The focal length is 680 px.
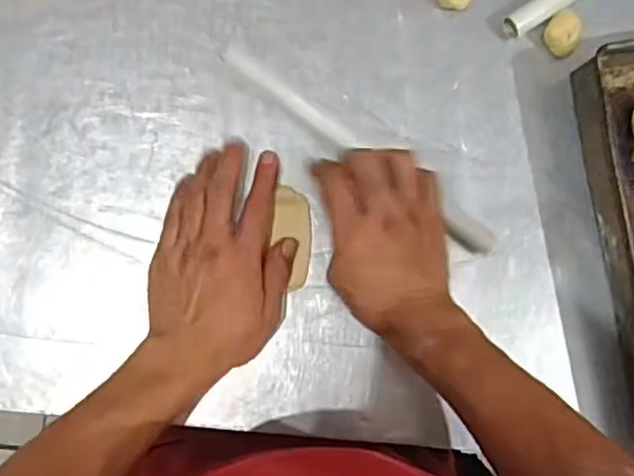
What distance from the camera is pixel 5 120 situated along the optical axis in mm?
565

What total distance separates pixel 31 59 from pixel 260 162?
202 mm

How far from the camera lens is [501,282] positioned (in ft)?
1.930

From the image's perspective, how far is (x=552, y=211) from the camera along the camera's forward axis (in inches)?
23.33

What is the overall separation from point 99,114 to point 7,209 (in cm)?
10.7

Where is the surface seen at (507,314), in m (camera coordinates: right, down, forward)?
(0.168, 0.069, 0.585)

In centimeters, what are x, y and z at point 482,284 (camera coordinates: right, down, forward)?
(14.6, 4.3, 58.9)

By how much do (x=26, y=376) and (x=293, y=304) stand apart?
8.82 inches

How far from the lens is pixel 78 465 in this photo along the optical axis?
1.393 ft

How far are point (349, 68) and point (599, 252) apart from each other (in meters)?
0.271

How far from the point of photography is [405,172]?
505 mm

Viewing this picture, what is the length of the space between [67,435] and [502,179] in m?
0.400

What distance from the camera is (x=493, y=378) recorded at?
1.501 ft

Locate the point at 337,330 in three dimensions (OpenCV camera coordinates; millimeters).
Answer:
(18, 80, 569)

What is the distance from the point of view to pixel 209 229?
0.523 m

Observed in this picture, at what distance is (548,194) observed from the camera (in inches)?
23.36

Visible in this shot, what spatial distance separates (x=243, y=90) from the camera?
1.895 feet

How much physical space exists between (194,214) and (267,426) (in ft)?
0.613
